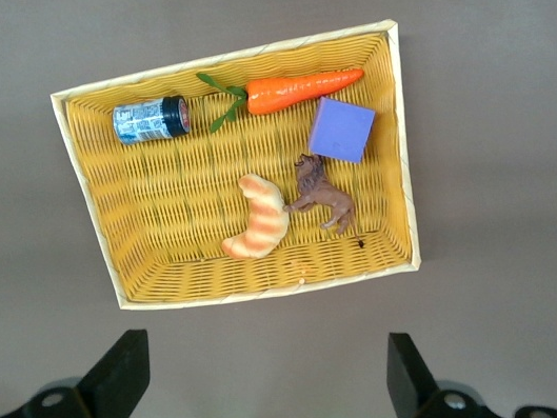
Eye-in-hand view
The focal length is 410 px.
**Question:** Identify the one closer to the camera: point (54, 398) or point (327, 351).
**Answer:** Point (54, 398).

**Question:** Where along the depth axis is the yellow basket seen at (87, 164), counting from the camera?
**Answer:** About 48.4 cm.

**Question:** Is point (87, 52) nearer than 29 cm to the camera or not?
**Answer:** No.

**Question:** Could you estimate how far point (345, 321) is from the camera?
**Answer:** About 56.0 cm.

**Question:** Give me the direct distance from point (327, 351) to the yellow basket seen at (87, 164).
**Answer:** About 39.6 cm.

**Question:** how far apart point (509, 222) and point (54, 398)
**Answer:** About 52.7 cm.

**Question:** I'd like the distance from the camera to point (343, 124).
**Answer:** About 43.6 cm.

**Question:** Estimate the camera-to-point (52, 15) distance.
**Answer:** About 49.4 cm.

